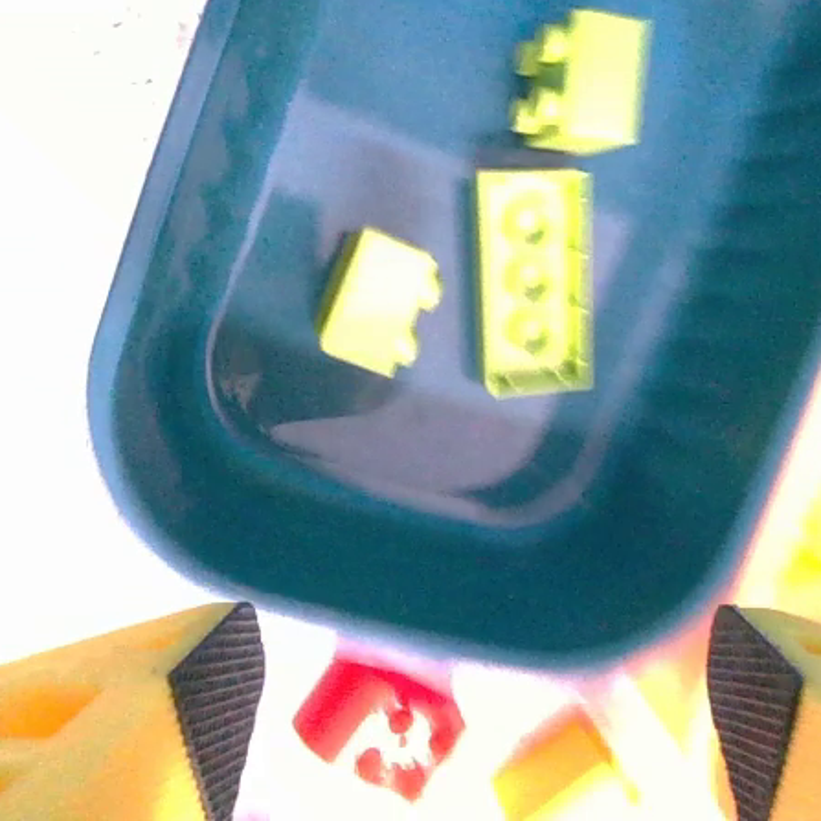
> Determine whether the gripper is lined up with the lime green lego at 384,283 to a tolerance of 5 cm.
yep
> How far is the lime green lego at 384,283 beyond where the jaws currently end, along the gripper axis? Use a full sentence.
Looking down the gripper's axis, the fingertips are behind the lime green lego at 384,283 by 103 mm.
